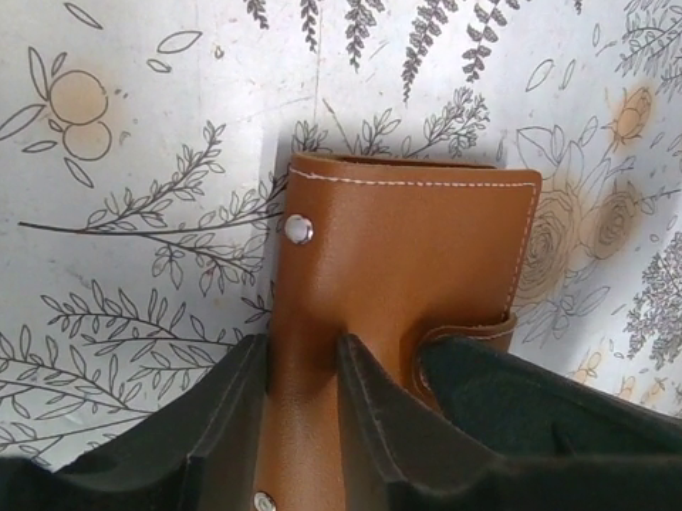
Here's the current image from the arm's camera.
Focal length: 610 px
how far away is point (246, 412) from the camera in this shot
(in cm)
about 11.6cm
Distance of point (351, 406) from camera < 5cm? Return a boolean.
false
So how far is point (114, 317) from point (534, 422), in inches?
about 4.0in
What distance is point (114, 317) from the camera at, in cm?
about 12.6cm
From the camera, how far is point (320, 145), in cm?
about 14.3cm
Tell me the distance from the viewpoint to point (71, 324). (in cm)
about 12.0cm
